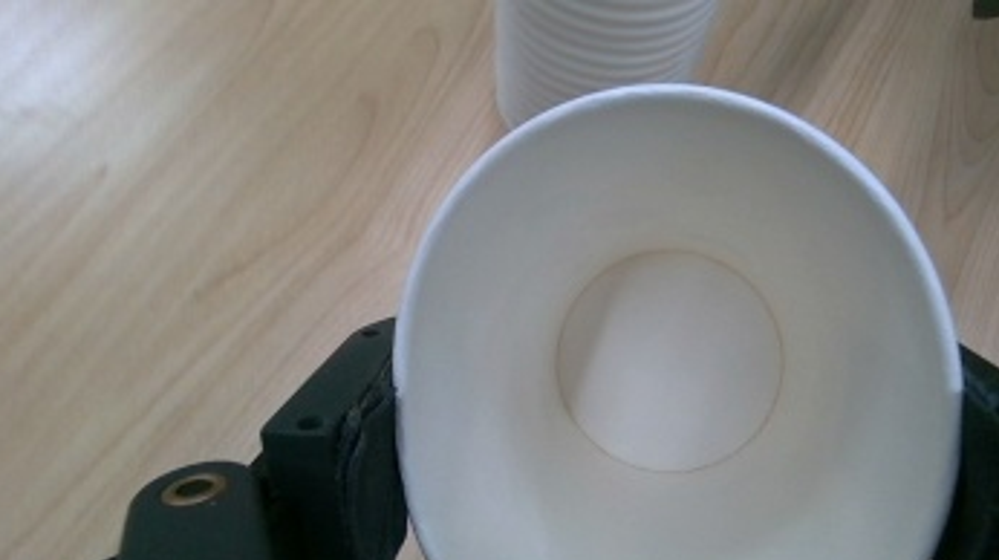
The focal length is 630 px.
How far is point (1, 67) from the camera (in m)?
0.227
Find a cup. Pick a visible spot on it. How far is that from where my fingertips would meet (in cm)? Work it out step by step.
Where the fingertips would meet: at (630, 388), depth ≈ 11.4 cm
Cup: at (679, 391), depth ≈ 13.0 cm
Ahead = object depth - fingertip depth = 13.0 - 11.4 = 1.6 cm
Right of the fingertips ≈ 1.2 cm
Down from the fingertips ≈ 0.2 cm
Straight-line distance = √(ahead² + right² + down²) = √(1.6² + 1.2² + 0.2²) = 2.0 cm
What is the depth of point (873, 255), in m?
0.084
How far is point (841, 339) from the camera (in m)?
0.096
